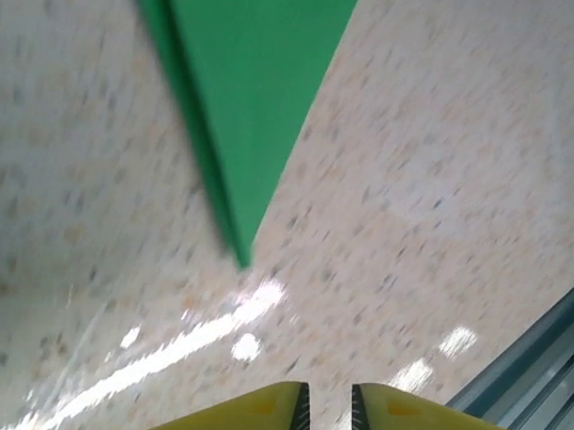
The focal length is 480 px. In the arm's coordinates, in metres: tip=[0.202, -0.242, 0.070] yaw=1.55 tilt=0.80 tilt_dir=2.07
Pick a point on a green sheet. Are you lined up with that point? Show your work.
Green sheet: pixel (246, 11)
Where the gripper would land, going straight down: (184, 325)
Offset right in the picture: about 0.022 m
Offset up in the picture: about 0.093 m
Picture right, in the arm's axes = (cos(yaw), sin(yaw)) = (cos(1.55), sin(1.55)) = (0.021, 1.000)
Picture up, in the arm's axes = (-sin(yaw), cos(yaw)) = (-1.000, 0.021)
Move = offset right * picture right + offset up * picture up = 0.022 * (0.021, 1.000) + 0.093 * (-1.000, 0.021) = (-0.093, 0.024) m
Goal = tip + move = (0.202, -0.242) + (-0.093, 0.024) = (0.109, -0.218) m
Distance to move = sqrt((-0.093)^2 + 0.024^2) = 0.096 m
Lined up (within 0.02 m)? 0.096 >= 0.02, so no
